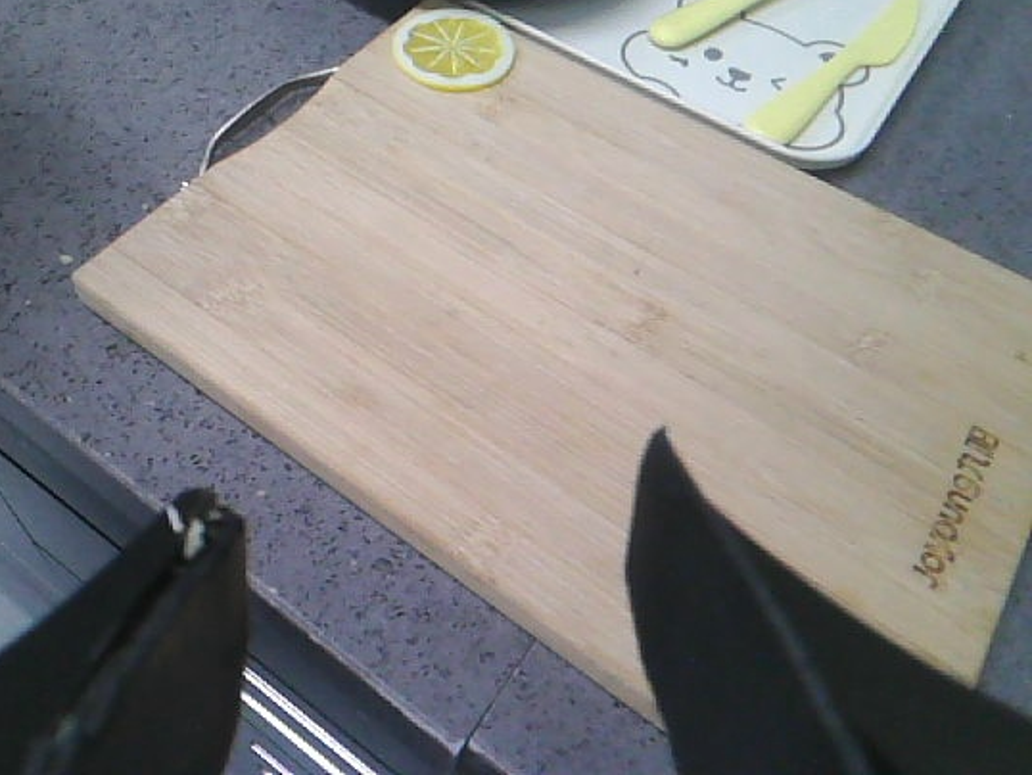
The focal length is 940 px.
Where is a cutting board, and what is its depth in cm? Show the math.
Location: (459, 296)
Edge pixels: (196, 180), (1009, 582)
Span in the image = sqrt((1009 - 196)^2 + (582 - 180)^2) = 907 px
Physical span: about 32.8 cm
Depth = focal length * physical span / span in the image = 940 * 32.8 / 907 = 34.0 cm
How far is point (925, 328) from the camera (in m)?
0.37
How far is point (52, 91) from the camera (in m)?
0.45
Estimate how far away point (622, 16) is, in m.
0.50
